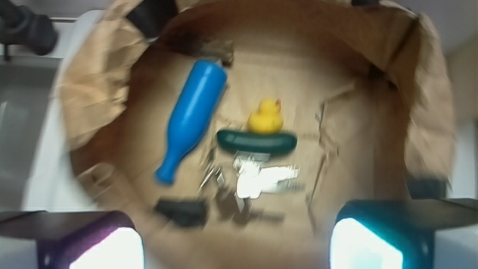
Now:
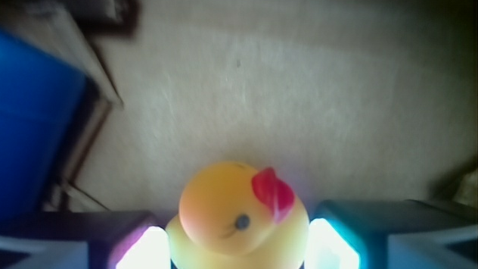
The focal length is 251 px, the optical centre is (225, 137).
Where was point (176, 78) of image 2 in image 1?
[244, 78]
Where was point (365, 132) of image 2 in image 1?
[302, 91]
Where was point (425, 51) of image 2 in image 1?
[317, 67]
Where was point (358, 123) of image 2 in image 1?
[300, 89]
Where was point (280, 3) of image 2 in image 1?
[275, 55]
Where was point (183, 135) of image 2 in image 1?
[248, 95]
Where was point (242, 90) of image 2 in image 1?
[265, 81]
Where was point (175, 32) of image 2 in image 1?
[243, 64]
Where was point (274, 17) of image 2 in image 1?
[273, 59]
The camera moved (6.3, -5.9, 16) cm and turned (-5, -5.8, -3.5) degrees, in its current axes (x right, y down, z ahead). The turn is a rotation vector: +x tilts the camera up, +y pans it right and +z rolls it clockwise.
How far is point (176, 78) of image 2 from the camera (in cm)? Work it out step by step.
Same point in image 1: (244, 78)
Lens distortion: small
Corrected for the turn = (244, 78) rotated by (5, 5.8, 3.5) degrees = (275, 55)
Shift in x = 275 − 176 = 99 px
Pixels from centre = 275 − 225 = 50 px
Depth = (focal length × move right − pixels from centre × move ahead) ÷ shift = (251 × 6.3 − 50 × 16) ÷ 99 = (1581.3 − 800) ÷ 99 = 781.3 ÷ 99 = 7.9 cm
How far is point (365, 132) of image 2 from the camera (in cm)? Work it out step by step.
Same point in image 1: (302, 91)
Lens distortion: small
Corrected for the turn = (302, 91) rotated by (5, 5.8, 3.5) degrees = (336, 72)
Shift in y = 72 − 132 = -60 px
Pixels from centre = 72 − 137 = -65 px
Depth = (focal length × move down − pixels from centre × move ahead) ÷ shift = (251 × (-5.9) − (-65) × 16) ÷ (-60) = (-1480.9 − (-1040)) ÷ (-60) = -440.9 ÷ (-60) = 7.3 cm
